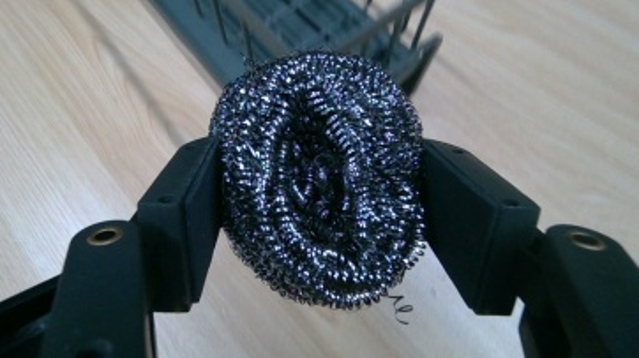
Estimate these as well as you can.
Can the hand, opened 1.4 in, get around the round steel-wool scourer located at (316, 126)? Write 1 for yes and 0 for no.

0

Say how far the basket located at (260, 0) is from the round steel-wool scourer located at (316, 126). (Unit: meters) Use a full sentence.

The actual distance between the basket located at (260, 0) and the round steel-wool scourer located at (316, 126) is close to 0.180 m.

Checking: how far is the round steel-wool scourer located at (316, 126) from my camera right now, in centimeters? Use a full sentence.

In this image, the depth of the round steel-wool scourer located at (316, 126) is roughly 9.3 cm.

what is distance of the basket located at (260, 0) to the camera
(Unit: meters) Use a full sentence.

Looking through the camera, the basket located at (260, 0) is about 0.247 m away.

